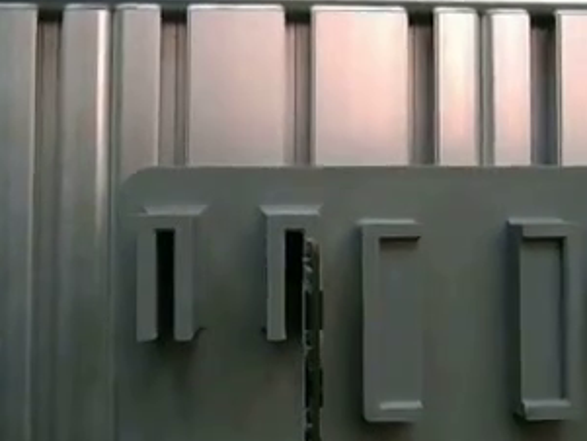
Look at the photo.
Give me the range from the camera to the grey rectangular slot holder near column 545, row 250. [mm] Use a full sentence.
Seen from the camera, the grey rectangular slot holder near column 545, row 250 lies at a depth of 230 mm.
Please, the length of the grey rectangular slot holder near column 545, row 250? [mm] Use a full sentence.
The actual length of the grey rectangular slot holder near column 545, row 250 is close to 59 mm.
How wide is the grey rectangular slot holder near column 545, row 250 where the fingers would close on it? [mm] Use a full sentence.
A grasp on the grey rectangular slot holder near column 545, row 250 requires a jaw opening of about 20 mm.
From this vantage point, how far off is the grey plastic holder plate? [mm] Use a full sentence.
As far as I can tell, the grey plastic holder plate is 237 mm from the camera.
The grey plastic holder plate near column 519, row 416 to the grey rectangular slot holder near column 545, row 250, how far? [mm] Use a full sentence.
The grey rectangular slot holder near column 545, row 250 lies at a distance from the grey plastic holder plate near column 519, row 416 of about 52 mm.
